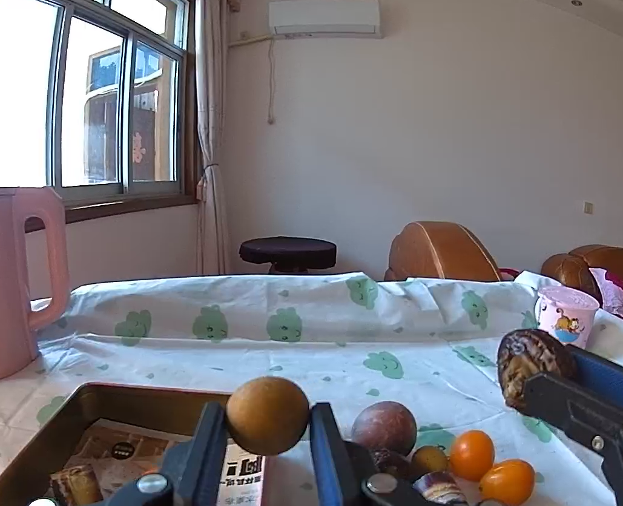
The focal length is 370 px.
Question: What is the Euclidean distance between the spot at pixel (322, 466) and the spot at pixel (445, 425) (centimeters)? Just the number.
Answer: 24.7

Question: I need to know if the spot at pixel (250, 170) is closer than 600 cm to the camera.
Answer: Yes.

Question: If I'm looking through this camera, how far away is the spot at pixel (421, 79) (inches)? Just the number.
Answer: 93.9

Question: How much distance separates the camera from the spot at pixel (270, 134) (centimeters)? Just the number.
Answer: 257.6

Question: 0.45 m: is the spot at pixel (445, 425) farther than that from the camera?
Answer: No.

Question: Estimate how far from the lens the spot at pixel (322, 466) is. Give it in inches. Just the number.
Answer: 3.3

